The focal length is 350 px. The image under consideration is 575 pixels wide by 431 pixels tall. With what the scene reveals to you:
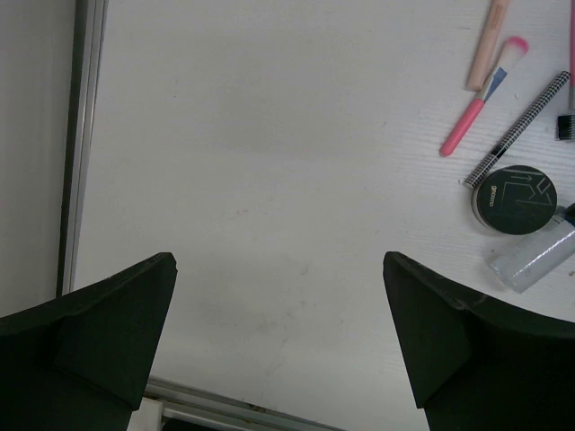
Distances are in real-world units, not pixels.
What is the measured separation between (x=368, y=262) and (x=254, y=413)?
0.21 metres

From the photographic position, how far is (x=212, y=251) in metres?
0.40

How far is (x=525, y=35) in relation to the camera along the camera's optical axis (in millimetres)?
325

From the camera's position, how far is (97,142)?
420 mm

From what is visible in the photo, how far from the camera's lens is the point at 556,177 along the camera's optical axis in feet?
1.06

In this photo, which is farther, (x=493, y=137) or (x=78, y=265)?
(x=78, y=265)

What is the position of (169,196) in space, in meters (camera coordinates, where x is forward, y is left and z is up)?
(0.403, 0.139, 0.028)

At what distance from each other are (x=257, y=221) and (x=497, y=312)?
1.035ft

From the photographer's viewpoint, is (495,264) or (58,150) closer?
(495,264)

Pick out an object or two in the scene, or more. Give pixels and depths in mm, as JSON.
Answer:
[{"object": "metal rail", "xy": [81, 135], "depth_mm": 436}]

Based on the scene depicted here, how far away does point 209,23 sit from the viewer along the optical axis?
38.6 cm

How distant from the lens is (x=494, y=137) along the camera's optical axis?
333mm

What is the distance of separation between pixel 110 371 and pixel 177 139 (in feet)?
1.11

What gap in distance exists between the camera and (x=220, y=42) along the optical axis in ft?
1.26

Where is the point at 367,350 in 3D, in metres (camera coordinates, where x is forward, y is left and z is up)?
(0.364, -0.080, -0.135)

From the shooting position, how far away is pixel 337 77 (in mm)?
360

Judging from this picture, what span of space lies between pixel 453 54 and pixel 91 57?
41.3 centimetres

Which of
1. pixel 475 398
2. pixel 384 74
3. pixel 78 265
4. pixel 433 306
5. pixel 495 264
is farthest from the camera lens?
pixel 78 265
